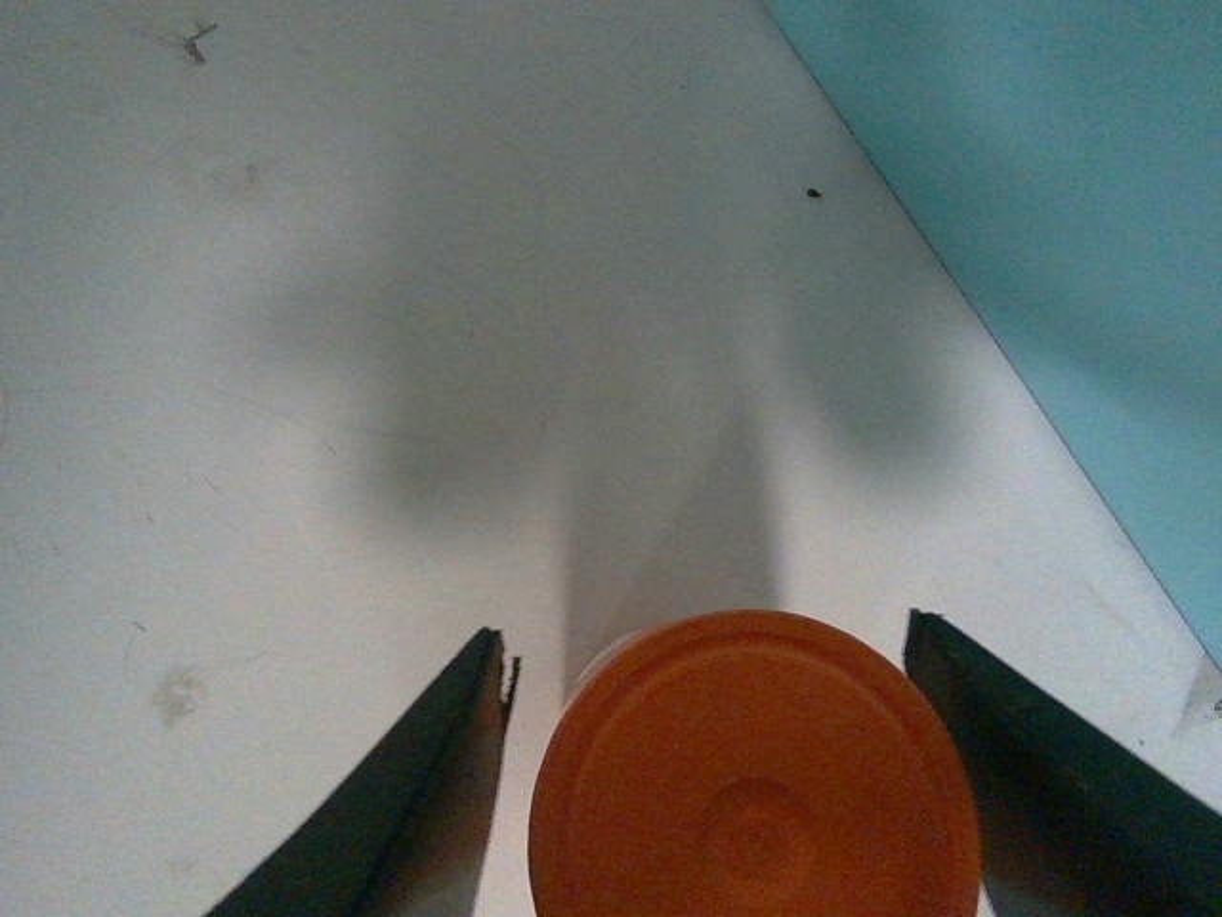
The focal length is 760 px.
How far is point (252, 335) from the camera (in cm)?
16.4
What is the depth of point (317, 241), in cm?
16.9
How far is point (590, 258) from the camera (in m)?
0.173
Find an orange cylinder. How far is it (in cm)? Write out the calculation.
Location: (755, 772)
Edges: (543, 764), (961, 764)
Span in pixels = 961 − 543 = 418 px
True span ≈ 4.3 cm
Distance = focal length × true span / span in pixels = 760 × 4.3 / 418 = 7.8 cm
